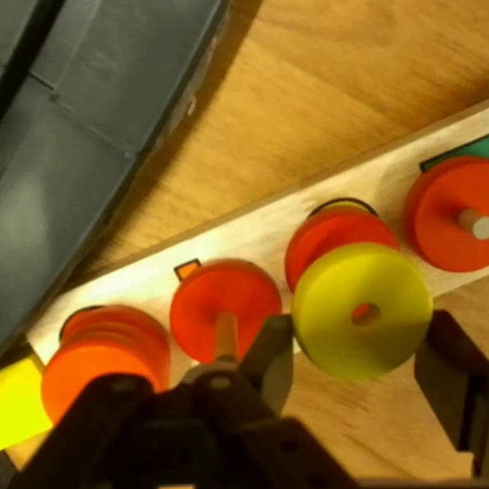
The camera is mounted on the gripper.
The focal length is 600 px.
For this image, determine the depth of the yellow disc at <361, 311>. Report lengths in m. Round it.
0.16 m
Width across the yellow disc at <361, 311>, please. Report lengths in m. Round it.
0.03 m
